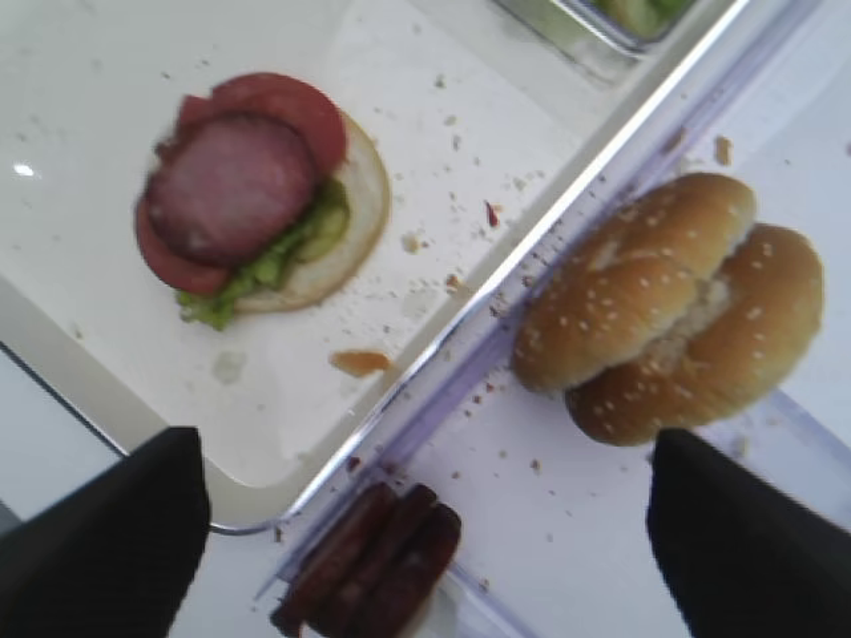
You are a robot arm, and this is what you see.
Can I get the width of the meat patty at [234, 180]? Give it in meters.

0.058 meters wide.

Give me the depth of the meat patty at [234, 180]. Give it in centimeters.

The meat patty at [234, 180] sits about 22.2 centimeters away.

